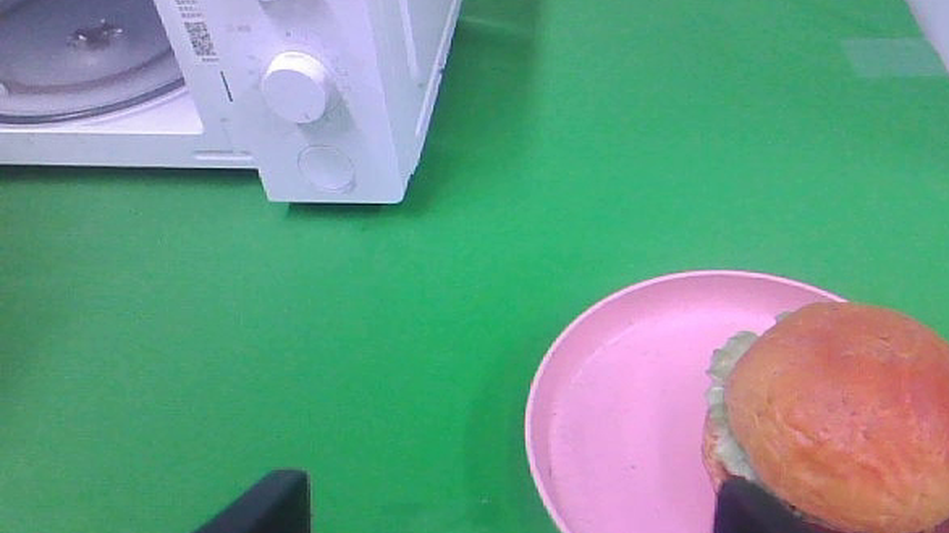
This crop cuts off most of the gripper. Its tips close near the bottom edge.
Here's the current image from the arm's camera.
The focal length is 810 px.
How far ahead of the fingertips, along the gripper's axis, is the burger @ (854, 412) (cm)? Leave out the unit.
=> 17.1
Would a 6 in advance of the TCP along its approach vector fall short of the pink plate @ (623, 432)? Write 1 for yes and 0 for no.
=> 1
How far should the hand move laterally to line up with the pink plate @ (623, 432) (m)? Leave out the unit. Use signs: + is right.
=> 0.059
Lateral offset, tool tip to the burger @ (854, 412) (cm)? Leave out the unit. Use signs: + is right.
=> 13.0
